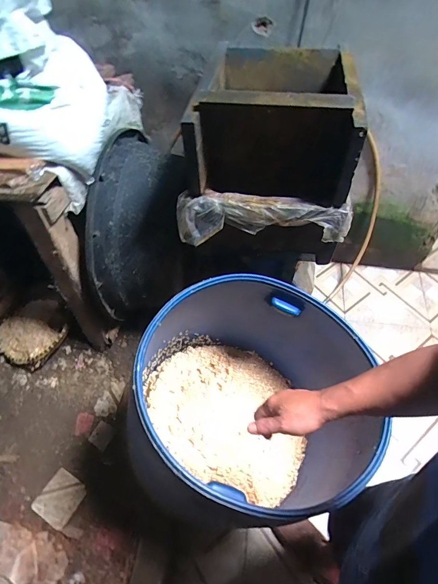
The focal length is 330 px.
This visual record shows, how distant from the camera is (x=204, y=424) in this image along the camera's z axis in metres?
1.089

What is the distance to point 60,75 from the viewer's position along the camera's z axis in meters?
0.834

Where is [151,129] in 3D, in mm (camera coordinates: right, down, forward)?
(-263, -635, 1305)

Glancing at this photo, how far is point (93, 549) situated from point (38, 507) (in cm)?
23.5

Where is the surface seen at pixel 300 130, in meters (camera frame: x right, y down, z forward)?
(0.173, -0.345, 0.710)

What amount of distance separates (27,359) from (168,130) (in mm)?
1077

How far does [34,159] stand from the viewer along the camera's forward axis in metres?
0.839

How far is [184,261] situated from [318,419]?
0.721 metres

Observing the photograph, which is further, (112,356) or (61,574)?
(112,356)

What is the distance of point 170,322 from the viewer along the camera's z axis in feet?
3.411

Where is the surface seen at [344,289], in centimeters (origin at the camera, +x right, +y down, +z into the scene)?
(64.7, -1.4, 172.3)

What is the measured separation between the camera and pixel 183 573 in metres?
1.103

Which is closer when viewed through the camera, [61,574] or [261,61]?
[261,61]

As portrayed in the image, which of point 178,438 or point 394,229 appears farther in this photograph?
point 394,229

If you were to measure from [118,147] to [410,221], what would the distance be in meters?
1.272

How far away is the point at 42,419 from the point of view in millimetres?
1269

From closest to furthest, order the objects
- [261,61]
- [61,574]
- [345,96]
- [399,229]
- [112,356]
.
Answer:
[345,96] < [261,61] < [61,574] < [112,356] < [399,229]

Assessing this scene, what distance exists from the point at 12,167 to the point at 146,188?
37.3 centimetres

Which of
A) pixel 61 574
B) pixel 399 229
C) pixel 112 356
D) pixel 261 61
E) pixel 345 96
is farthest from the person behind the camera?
pixel 399 229

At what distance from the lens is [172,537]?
1.153m

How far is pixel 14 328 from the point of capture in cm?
145.5

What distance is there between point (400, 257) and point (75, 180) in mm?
1520

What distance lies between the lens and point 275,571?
110.4cm
